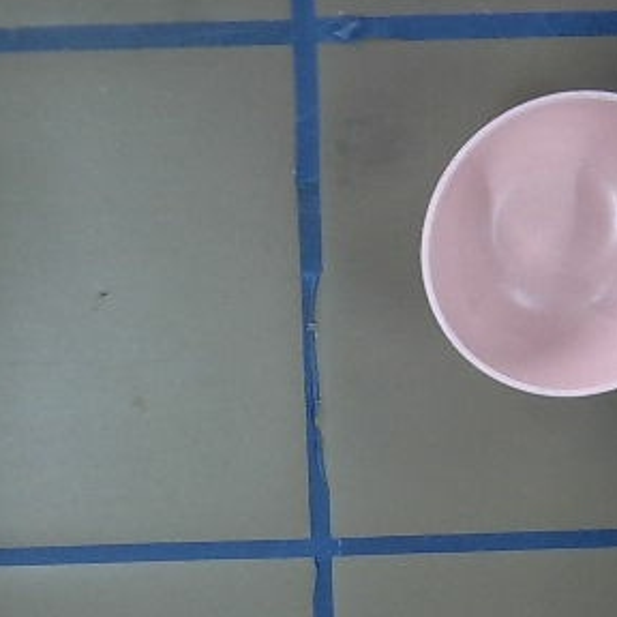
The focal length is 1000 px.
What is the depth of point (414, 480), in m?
0.471
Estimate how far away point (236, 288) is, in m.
0.439
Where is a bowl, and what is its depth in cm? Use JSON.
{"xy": [577, 228], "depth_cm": 43.1}
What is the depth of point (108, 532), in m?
0.475
